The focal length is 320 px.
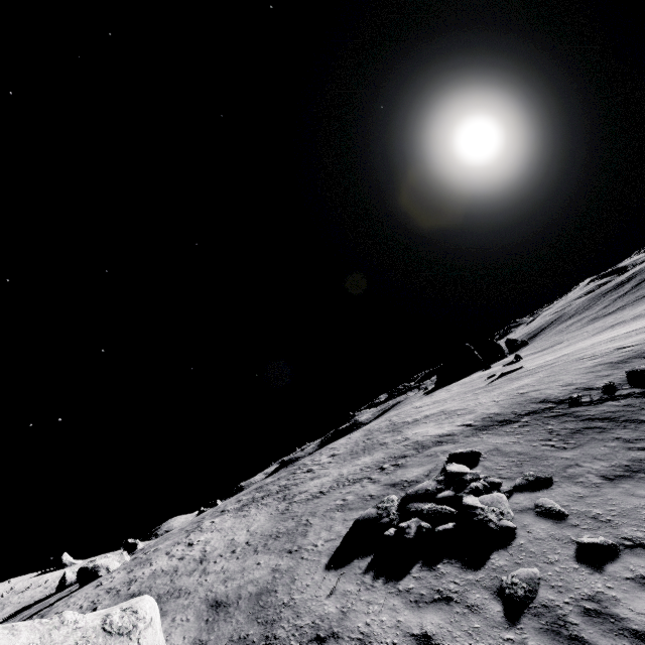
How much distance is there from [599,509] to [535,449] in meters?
4.46

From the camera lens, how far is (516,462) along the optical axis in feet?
39.4

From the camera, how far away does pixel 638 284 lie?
74.4 metres

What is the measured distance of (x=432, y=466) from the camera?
14305mm

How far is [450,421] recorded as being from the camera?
21484mm

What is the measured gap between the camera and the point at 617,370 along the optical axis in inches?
693

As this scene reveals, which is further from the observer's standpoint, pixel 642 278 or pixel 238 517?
pixel 642 278

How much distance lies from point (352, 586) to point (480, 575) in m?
3.24

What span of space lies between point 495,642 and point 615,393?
14.2m

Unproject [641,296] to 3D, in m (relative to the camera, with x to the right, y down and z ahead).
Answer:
(61.48, -4.95, 62.16)

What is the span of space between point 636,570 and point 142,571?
20.4 meters

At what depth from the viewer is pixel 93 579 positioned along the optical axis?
21266 mm

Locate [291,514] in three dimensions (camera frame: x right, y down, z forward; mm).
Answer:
(-1547, 9665, 16234)

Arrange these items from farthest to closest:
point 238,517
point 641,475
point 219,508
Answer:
1. point 219,508
2. point 238,517
3. point 641,475

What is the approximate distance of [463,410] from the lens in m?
23.0

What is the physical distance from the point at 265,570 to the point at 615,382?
59.9 feet

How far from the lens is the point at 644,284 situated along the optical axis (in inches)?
2785

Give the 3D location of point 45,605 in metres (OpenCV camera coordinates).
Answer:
(-20.00, 20.43, 23.31)

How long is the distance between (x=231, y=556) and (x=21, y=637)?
9974mm

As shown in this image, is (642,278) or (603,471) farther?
(642,278)

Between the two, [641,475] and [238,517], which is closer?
[641,475]

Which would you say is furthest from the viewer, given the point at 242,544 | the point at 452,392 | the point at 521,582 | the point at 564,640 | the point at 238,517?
the point at 452,392

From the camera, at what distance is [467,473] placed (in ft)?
37.2
